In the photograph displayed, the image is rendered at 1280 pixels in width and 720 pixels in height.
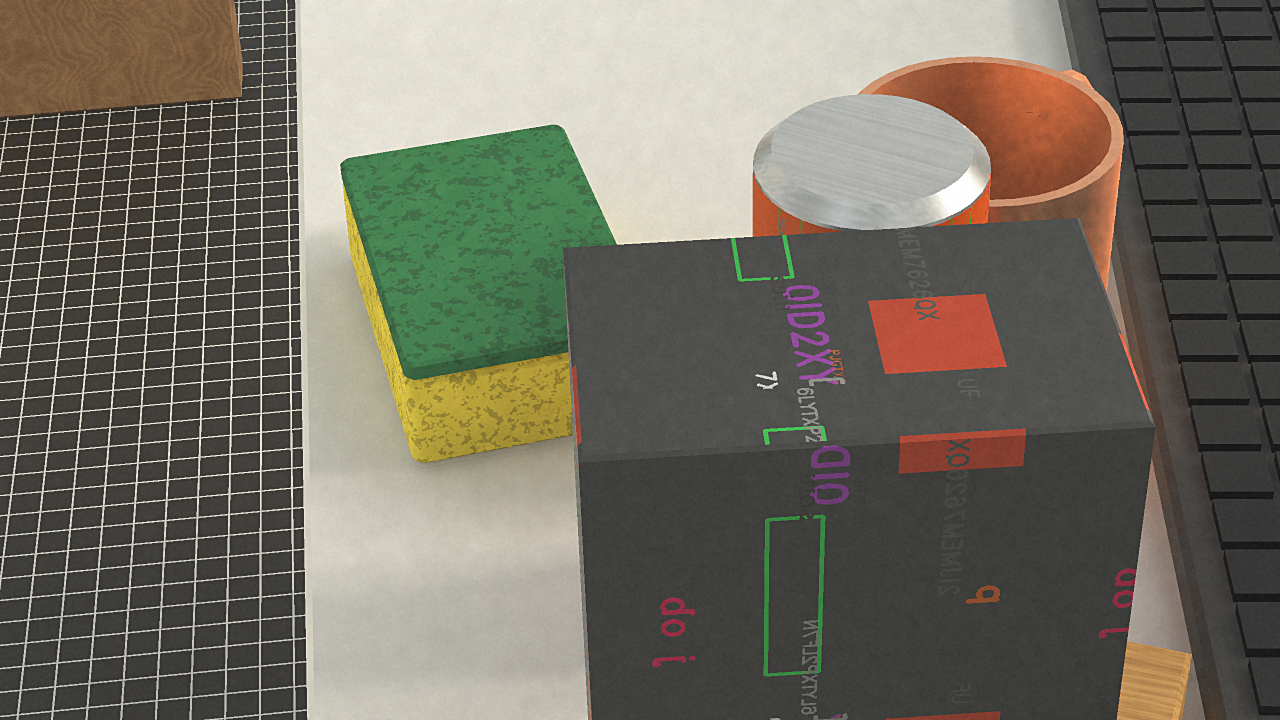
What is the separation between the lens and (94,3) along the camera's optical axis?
2.056 metres

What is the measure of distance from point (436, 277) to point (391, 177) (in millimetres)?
53

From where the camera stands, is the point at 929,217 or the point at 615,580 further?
the point at 929,217

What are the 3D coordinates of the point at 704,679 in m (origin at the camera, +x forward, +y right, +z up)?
(0.457, 0.012, -0.059)

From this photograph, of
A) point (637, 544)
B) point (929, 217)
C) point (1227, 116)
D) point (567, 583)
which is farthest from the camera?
point (1227, 116)

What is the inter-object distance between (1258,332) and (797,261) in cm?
26.2

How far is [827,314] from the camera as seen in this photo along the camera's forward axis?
1.488 feet

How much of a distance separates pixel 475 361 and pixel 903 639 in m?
0.230

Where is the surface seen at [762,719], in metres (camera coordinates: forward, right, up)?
(0.465, 0.023, -0.067)

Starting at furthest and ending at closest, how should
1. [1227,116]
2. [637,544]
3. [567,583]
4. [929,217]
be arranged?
[1227,116], [567,583], [929,217], [637,544]

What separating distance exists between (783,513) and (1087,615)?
0.063m

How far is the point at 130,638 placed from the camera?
1.609 metres

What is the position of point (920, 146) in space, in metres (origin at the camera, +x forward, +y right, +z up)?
(0.552, 0.062, 0.048)

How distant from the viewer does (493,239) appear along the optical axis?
0.699 metres

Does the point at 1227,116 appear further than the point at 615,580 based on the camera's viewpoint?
Yes

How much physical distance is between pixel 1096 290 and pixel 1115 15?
390 mm

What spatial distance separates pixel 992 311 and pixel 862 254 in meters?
0.029

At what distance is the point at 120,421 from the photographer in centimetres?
178.6

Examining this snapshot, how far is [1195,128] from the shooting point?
0.770m

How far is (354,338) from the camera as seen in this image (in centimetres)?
72.4

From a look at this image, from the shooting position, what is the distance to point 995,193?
0.690 meters

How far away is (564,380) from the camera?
2.203 feet
